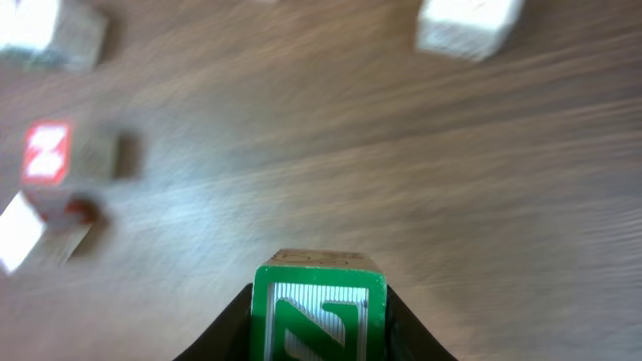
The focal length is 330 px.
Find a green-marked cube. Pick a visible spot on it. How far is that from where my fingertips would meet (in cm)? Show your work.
Where the fingertips would meet: at (317, 299), depth ≈ 9.5 cm
Green-marked cube: at (319, 287), depth ≈ 7.5 cm
Forward = object depth − fingertip depth = 7.5 − 9.5 = -2.0 cm
Right of the fingertips ≈ 0.1 cm
Down from the fingertips ≈ -1.0 cm
Total distance = √(forward² + right² + down²) = √((-2.0)² + 0.1² + (-1.0)²) = 2.2 cm
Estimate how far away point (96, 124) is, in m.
0.207
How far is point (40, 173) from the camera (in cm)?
17.7
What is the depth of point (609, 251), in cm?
13.3
